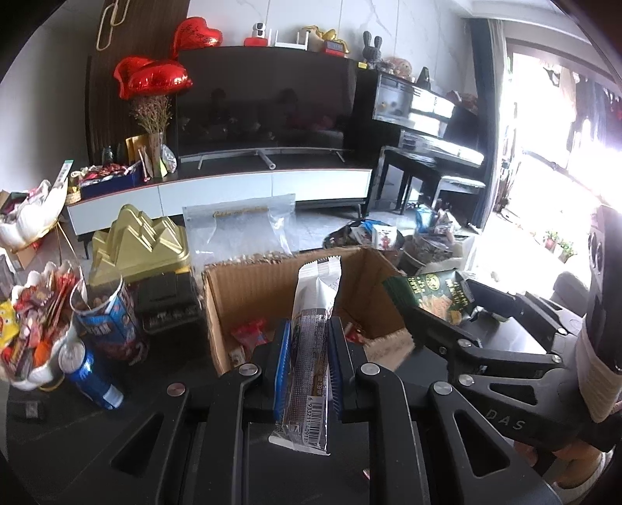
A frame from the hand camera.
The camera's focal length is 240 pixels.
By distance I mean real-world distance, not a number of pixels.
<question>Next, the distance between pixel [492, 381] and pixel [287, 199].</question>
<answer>40.0 centimeters</answer>
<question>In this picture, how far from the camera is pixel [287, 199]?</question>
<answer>41.6 centimeters</answer>
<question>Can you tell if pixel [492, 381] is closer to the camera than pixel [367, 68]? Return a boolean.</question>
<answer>True</answer>
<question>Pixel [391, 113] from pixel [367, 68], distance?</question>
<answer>38.3 centimeters</answer>
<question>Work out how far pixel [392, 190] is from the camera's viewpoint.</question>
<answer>202.9 centimeters</answer>
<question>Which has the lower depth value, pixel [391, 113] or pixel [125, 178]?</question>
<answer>Pixel [125, 178]</answer>
